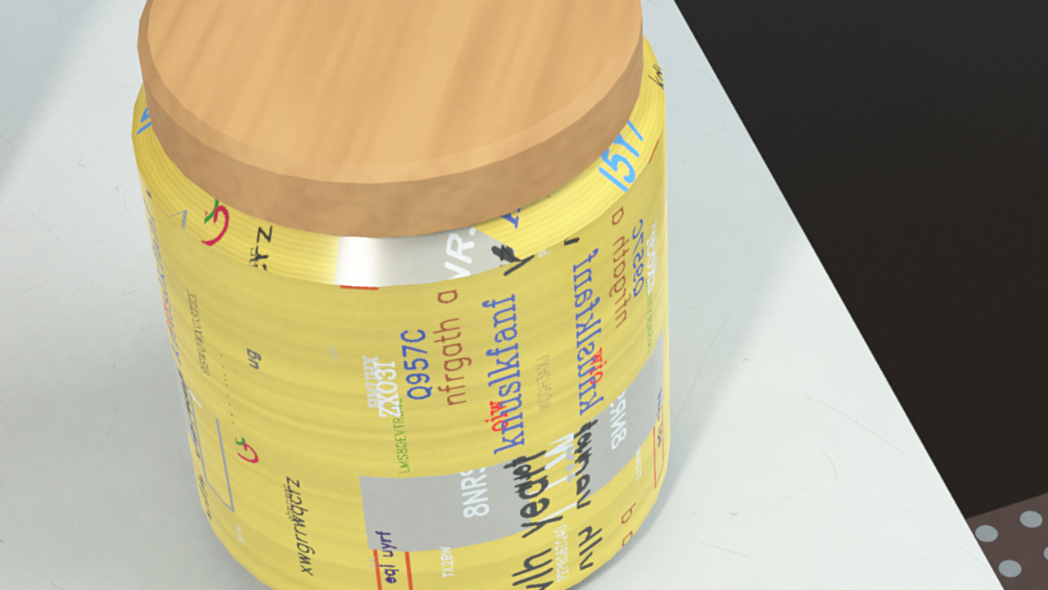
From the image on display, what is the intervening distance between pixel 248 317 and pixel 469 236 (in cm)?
4.0

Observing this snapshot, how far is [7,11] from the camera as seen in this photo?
0.620m

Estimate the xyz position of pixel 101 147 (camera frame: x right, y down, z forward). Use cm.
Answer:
(-9.1, -3.2, 58.3)

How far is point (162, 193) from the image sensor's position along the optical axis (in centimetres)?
43.5

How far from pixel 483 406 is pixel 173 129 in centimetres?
6.7

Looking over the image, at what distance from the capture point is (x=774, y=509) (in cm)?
49.9

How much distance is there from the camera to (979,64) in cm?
125.3

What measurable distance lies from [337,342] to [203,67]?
4.8 centimetres

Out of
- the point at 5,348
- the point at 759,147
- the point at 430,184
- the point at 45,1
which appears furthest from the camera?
the point at 759,147

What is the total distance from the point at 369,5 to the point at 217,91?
3.1cm

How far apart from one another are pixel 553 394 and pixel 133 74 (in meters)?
0.192

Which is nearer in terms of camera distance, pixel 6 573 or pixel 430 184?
pixel 430 184

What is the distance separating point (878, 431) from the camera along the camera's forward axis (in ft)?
1.680

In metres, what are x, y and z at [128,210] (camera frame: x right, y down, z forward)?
(-0.083, -0.018, 0.568)

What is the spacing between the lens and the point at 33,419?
0.525m

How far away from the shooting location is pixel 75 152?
58.3cm

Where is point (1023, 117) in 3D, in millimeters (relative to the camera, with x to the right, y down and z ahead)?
(237, -84, 1287)

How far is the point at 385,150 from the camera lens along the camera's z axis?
0.411 meters

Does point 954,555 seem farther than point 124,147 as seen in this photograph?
No

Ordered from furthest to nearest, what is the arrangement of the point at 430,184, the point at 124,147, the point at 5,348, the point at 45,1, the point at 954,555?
the point at 45,1 > the point at 124,147 > the point at 5,348 > the point at 954,555 > the point at 430,184

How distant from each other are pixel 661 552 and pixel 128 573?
0.097m

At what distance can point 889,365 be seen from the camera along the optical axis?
4.495 ft
